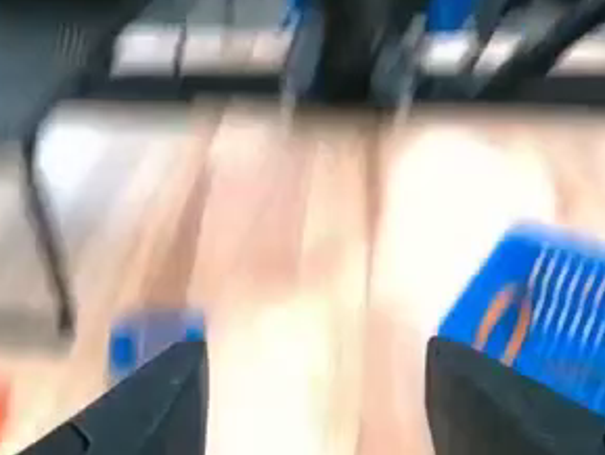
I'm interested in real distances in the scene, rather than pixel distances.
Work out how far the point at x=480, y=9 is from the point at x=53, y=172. About 377 mm, straight-line.
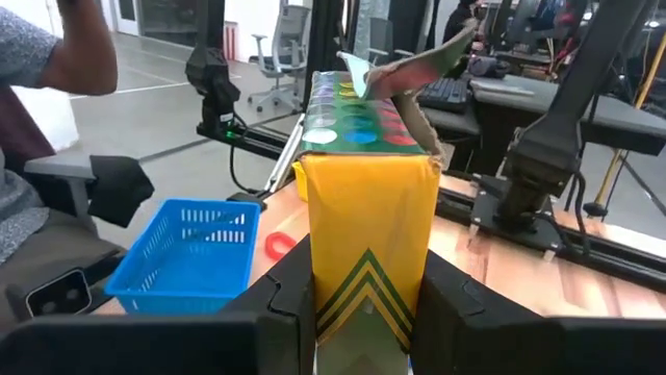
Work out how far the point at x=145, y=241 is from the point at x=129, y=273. About 40 mm, straight-line.
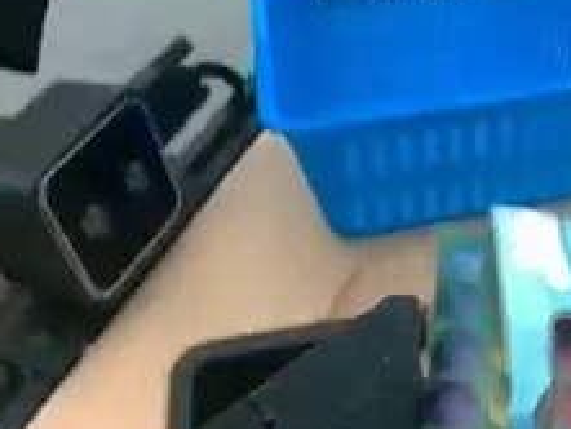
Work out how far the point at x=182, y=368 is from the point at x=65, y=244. About 73 mm, straight-line.
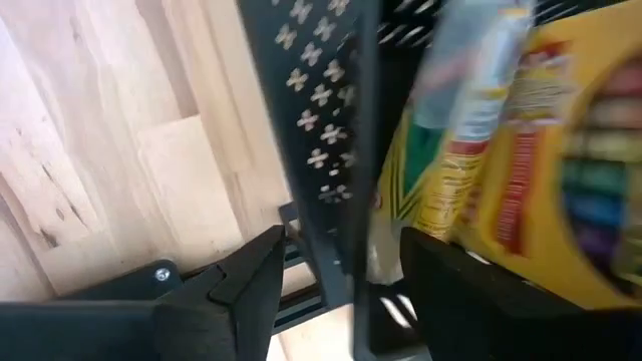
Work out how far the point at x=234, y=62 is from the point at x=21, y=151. About 154 mm, straight-line.
